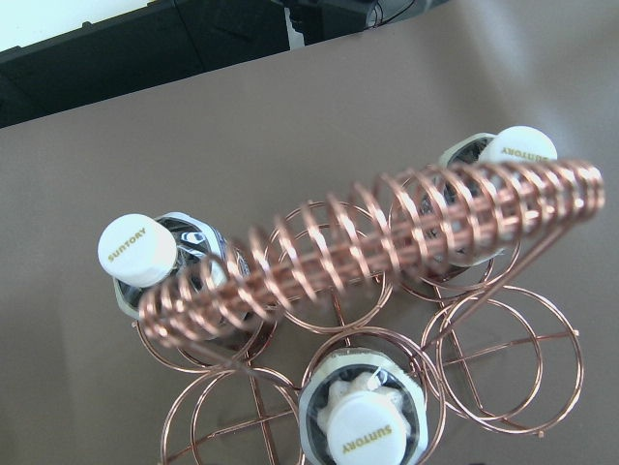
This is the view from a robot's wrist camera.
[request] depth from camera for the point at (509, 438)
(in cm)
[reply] 35.7
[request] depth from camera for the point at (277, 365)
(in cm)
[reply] 38.3
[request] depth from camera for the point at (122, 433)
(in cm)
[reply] 37.6
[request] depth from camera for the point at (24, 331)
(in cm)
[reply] 40.5
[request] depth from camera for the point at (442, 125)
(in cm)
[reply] 43.4
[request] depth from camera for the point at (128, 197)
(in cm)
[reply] 43.3
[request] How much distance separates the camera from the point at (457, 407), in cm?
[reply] 36.4
